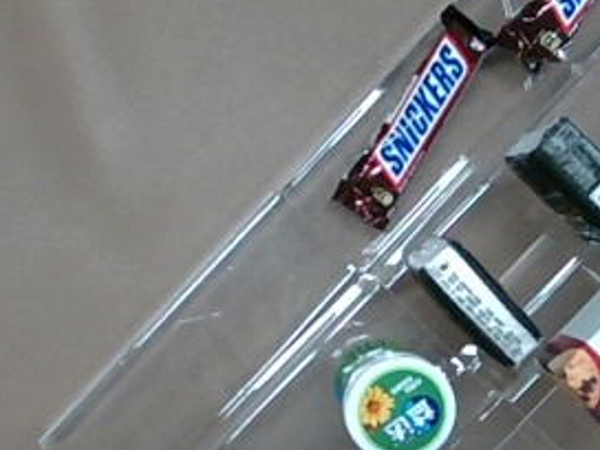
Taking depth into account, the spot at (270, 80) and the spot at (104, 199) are 13.2 cm apart.
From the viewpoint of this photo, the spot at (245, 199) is 57.6 cm away.
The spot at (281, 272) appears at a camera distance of 57.5 cm.
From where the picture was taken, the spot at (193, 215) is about 57.6 cm away.
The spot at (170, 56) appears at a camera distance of 57.8 cm.
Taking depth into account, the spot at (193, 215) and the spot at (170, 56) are 10.2 cm apart.
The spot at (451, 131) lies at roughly 57.7 cm from the camera.
